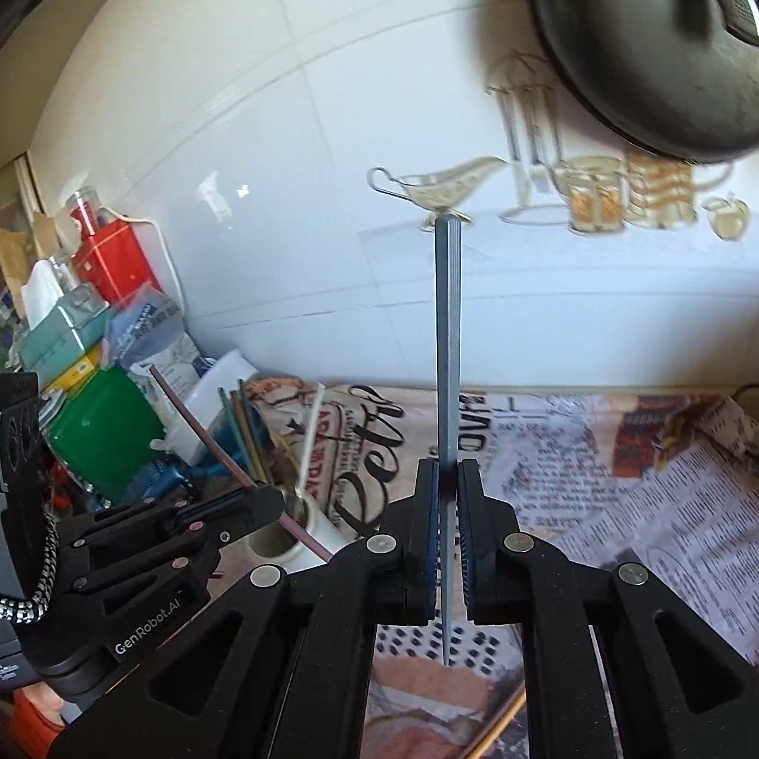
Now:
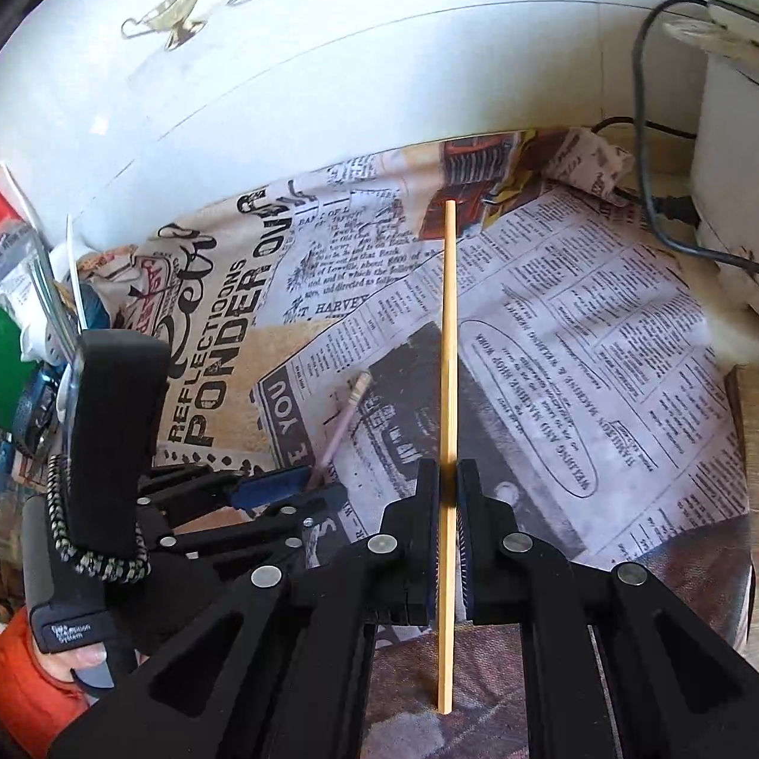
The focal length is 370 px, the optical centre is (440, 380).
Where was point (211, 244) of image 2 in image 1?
[398, 413]
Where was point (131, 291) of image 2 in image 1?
[290, 423]
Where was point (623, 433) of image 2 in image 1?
[731, 615]
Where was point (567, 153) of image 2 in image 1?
[715, 413]
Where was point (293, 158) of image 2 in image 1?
[508, 373]
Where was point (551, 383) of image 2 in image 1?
[698, 589]
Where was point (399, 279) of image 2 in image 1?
[602, 508]
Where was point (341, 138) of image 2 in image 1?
[557, 370]
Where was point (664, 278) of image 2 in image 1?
out of view
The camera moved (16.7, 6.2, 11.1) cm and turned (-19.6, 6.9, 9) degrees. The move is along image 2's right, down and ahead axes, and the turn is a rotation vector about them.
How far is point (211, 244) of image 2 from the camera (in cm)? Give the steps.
Same point in image 1: (398, 413)
Lens distortion: too large to triangulate
Depth ~ 38.4 cm
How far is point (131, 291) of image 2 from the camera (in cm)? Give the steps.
Same point in image 1: (290, 423)
Lens distortion: too large to triangulate
Depth ~ 40.2 cm
